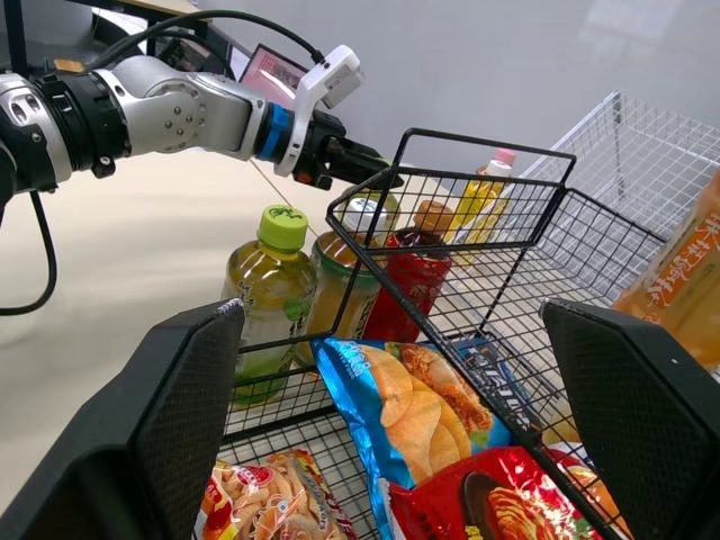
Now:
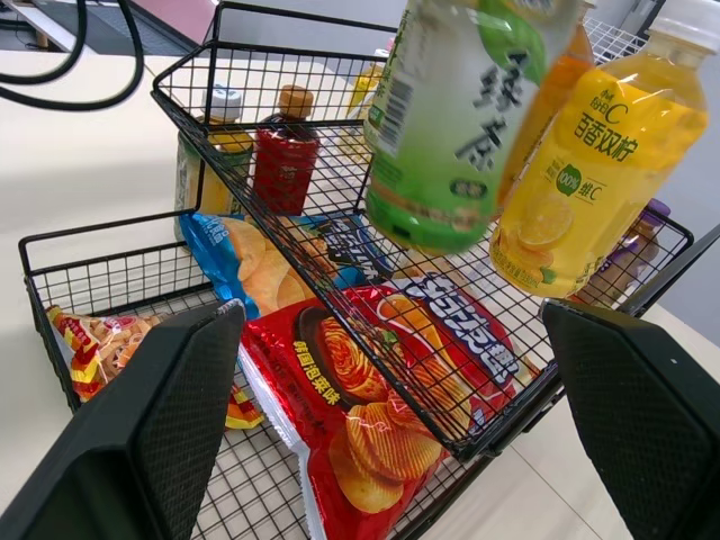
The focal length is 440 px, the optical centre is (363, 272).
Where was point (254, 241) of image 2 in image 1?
[399, 378]
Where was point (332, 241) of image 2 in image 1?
[478, 379]
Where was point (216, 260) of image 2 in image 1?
[353, 396]
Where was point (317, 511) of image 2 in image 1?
out of view
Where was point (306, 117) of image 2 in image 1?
[444, 235]
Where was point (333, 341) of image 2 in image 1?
[507, 525]
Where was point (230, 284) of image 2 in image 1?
[368, 427]
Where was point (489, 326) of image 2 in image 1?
hidden
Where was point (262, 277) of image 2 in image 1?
[411, 425]
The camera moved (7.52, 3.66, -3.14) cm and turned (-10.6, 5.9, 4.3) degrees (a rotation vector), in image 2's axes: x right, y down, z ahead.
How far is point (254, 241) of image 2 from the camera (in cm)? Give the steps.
In image 1: (399, 378)
Lens distortion: small
Corrected for the turn = (399, 378) rotated by (10.6, -5.9, -4.3) degrees = (358, 293)
Disparity in x = 358 - 254 = 104 px
Pixels from centre = 358 - 363 = -5 px
Depth = (focal length × move right - pixels from centre × move ahead) / disparity = (440 × 7.52 - (-5) × (-3.14)) / 104 = (3308.8 - 15.7) / 104 = 3293.1 / 104 = 31.7 cm
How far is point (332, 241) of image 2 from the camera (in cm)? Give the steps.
In image 1: (478, 379)
Lens distortion: small
Corrected for the turn = (478, 379) rotated by (10.6, -5.9, -4.3) degrees = (433, 287)
Disparity in x = 433 - 332 = 101 px
Pixels from centre = 433 - 363 = 70 px
Depth = (focal length × move right - pixels from centre × move ahead) / disparity = (440 × 7.52 - 70 × (-3.14)) / 101 = (3308.8 - (-219.8)) / 101 = 3528.6 / 101 = 34.9 cm
